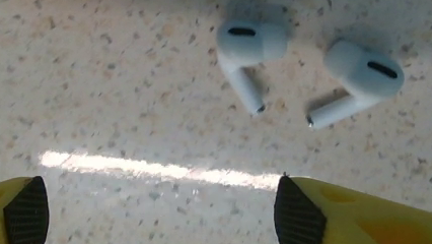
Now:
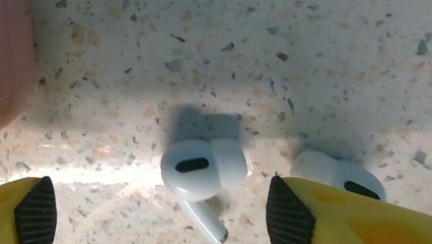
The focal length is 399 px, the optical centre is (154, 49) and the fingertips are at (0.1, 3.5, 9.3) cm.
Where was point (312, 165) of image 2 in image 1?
[341, 49]
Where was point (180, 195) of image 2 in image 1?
[228, 67]
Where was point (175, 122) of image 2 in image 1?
[231, 9]
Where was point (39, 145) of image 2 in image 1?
[120, 21]
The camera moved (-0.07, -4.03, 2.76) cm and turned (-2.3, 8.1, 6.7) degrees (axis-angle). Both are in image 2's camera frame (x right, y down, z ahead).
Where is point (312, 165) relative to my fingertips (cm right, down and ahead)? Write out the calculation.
Same point in image 1: (341, 49)
Lens distortion: small
With the camera's turn undone = (341, 49) rotated by (2.3, -8.1, -6.7) degrees = (274, 16)
Disparity in y = 16 - 165 = -149 px
Pixels from centre = 16 - 49 = -33 px
Depth = (focal length · move down - pixels from centre · move ahead) / disparity = (399 · (-4.03) - (-33) · 2.76) / (-149) = (-1607.97 - (-91.08)) / (-149) = -1516.89 / (-149) = 10.2 cm
Right of the camera = (x - centre x) · depth / focal length = (312 - 154) · 10.2 / 399 = 4.0 cm
Down from the camera = (y - centre y) · depth / focal length = (165 - 49) · 10.2 / 399 = 3.0 cm
From the fingertips = (right, down, depth) - fingertips = (4.0, 3.0, 10.2) - (0.1, 3.5, 9.3) = (3.9, -0.5, 0.9) cm
Between the fingers? maybe
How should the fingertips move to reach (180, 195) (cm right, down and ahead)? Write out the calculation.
Same point in image 1: (228, 67)
Lens distortion: small
With the camera's turn undone = (228, 67) rotated by (2.3, -8.1, -6.7) degrees = (171, 45)
Disparity in y = 45 - 195 = -150 px
Pixels from centre = 45 - 49 = -4 px
Depth = (focal length · move down - pixels from centre · move ahead) / disparity = (399 · (-4.03) - (-4) · 2.76) / (-150) = (-1607.97 - (-11.04)) / (-150) = -1596.93 / (-150) = 10.6 cm
Right of the camera = (x - centre x) · depth / focal length = (180 - 154) · 10.6 / 399 = 0.7 cm
Down from the camera = (y - centre y) · depth / focal length = (195 - 49) · 10.6 / 399 = 3.9 cm
From the fingertips = (right, down, depth) - fingertips = (0.7, 3.9, 10.6) - (0.1, 3.5, 9.3) = (0.6, 0.4, 1.3) cm
Between the fingers? maybe
